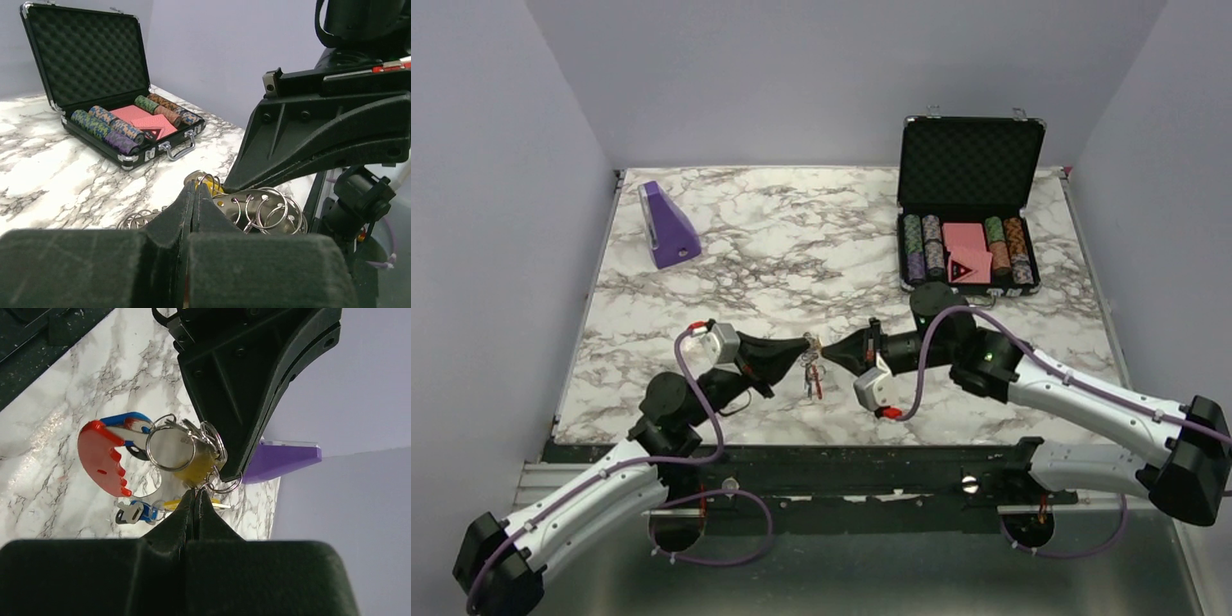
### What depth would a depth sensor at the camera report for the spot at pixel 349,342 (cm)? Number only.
56.1

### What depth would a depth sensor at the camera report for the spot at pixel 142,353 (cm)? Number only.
43.2

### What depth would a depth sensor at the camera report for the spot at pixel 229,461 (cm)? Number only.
16.0

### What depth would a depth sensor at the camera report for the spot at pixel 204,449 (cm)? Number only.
15.0

